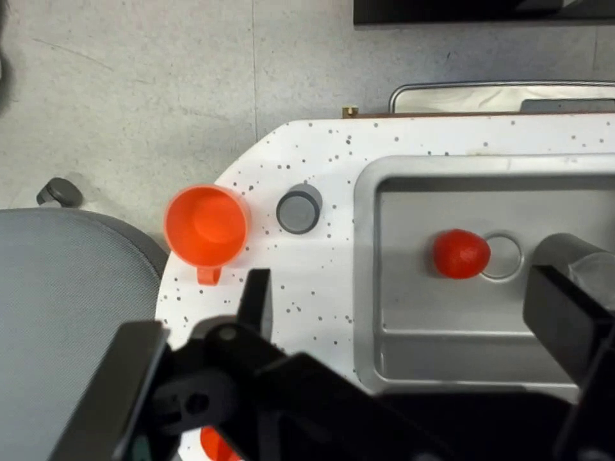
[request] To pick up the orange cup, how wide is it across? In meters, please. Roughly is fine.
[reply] About 0.06 m.
